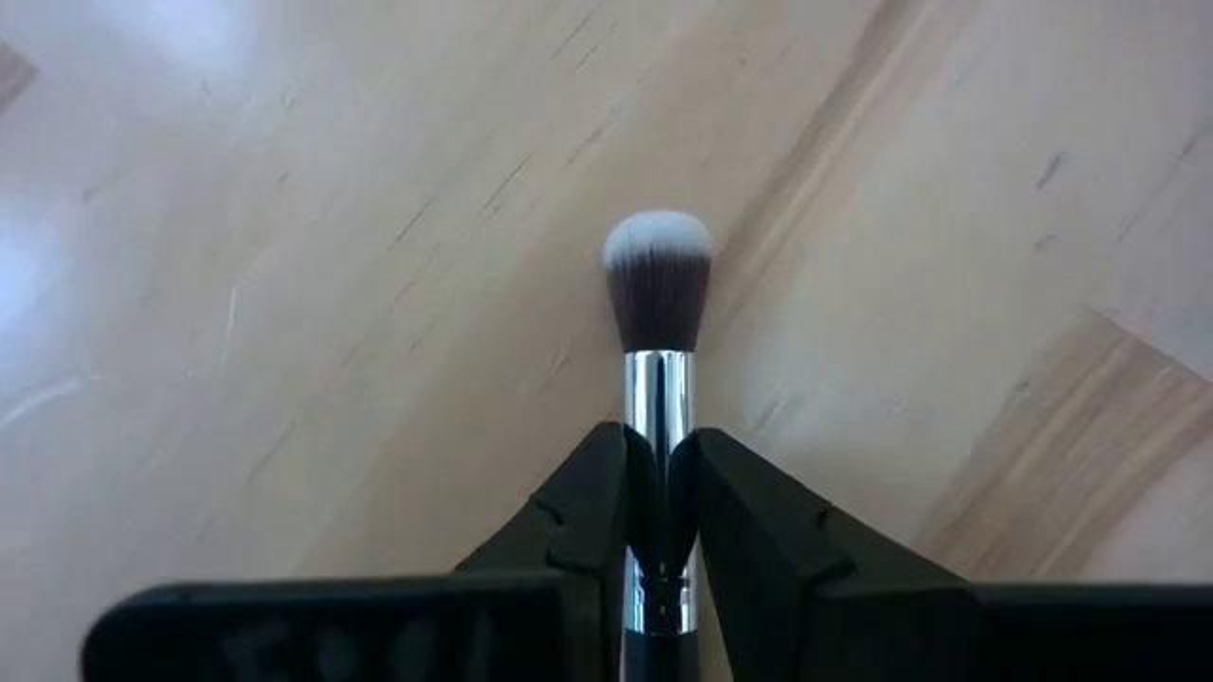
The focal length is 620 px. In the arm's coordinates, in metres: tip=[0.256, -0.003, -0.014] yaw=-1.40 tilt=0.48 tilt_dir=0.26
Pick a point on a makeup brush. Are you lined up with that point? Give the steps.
Makeup brush: at (660, 302)
Going straight down, the gripper lands at: (668, 453)
Offset right in the image ≈ -0.002 m
Offset up in the image ≈ 0.024 m
Image right, in the arm's axes = (cos(yaw), sin(yaw)) = (cos(-1.40), sin(-1.40)) = (0.170, -0.985)
Image up, in the arm's axes = (-sin(yaw), cos(yaw)) = (0.985, 0.170)
Move = offset right · image right + offset up · image up = -0.002 · (0.170, -0.985) + 0.024 · (0.985, 0.170) = (0.023, 0.006) m
New position = tip + move = (0.256, -0.003) + (0.023, 0.006) = (0.279, 0.003) m
Length of the move = √(0.023² + 0.006²) = 0.024 m
Lined up (within 0.02 m)? 0.024 ≥ 0.02, so no
